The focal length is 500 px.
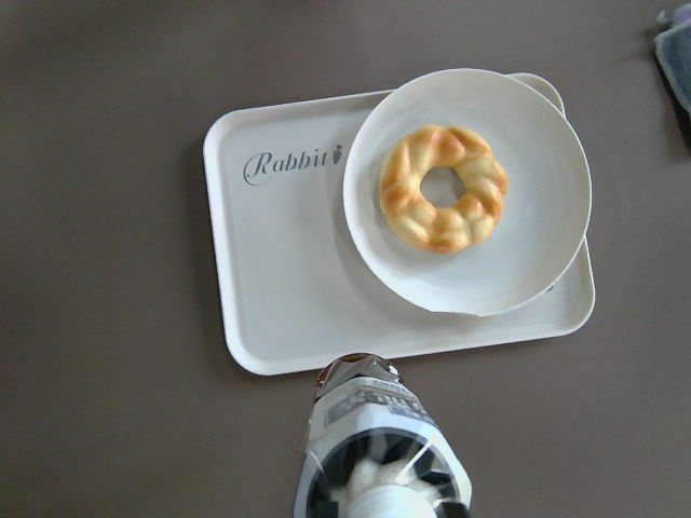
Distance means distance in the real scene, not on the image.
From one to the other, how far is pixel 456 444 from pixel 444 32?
14.00 inches

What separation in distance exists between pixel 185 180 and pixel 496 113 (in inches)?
10.74

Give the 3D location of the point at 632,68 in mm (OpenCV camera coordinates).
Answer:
(251, -166, 437)

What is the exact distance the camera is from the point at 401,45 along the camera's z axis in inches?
17.31

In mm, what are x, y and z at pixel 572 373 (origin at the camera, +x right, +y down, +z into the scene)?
(191, 98, 422)

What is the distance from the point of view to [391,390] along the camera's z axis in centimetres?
24.5

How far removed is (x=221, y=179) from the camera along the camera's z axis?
0.431 m

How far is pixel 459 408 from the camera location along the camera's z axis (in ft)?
1.379

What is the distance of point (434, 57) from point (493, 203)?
0.472 feet

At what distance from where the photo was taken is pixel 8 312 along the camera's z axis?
427 mm

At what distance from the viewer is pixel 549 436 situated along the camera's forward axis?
1.372 feet

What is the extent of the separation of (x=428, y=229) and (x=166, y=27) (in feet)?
0.957

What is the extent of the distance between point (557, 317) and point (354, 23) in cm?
31.1

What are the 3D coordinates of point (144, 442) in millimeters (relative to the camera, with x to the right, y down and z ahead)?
(-170, 156, 419)

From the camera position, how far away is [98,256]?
1.410ft

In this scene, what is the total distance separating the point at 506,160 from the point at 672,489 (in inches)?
12.16

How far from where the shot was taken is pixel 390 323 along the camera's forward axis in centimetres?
42.3

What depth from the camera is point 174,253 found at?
43.0cm
